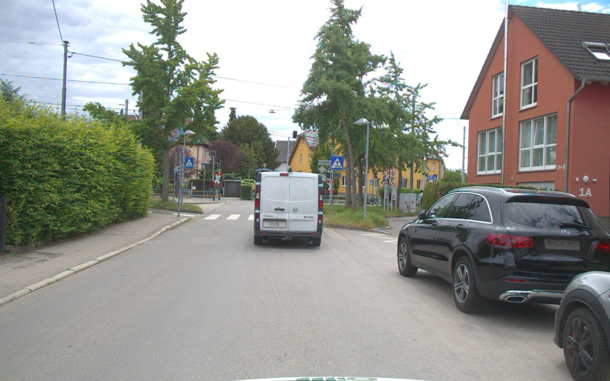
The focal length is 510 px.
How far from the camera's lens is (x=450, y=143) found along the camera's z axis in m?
40.1

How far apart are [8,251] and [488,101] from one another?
23.3 metres

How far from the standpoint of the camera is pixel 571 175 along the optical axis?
19.9 m

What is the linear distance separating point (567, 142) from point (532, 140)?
8.33 feet

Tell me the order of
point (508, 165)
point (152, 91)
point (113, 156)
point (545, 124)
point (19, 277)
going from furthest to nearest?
point (152, 91) > point (508, 165) > point (545, 124) > point (113, 156) > point (19, 277)

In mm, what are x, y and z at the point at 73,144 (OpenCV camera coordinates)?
(-6238, -1076, 13553)

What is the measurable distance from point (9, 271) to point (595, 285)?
29.7ft

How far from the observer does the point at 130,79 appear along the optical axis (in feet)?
95.4

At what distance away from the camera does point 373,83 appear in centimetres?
3677

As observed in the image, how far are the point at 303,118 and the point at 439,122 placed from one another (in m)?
19.9

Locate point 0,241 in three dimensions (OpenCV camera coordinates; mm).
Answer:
(-6564, 1089, 10891)

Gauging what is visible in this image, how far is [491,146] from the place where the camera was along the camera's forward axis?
27.2 metres

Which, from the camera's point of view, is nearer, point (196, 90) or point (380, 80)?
point (196, 90)

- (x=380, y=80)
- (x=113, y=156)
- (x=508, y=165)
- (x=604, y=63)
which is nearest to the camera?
(x=113, y=156)

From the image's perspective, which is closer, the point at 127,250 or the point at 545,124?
the point at 127,250

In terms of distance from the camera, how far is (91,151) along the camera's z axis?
46.9 feet

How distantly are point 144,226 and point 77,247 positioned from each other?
517cm

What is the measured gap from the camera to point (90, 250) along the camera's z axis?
39.6 ft

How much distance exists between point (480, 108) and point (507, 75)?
319 cm

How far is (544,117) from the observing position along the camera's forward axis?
72.9 feet

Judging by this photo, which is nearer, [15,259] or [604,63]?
[15,259]

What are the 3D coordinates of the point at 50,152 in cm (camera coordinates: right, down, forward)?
(-622, -79, 1228)

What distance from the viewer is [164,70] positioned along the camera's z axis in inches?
1197
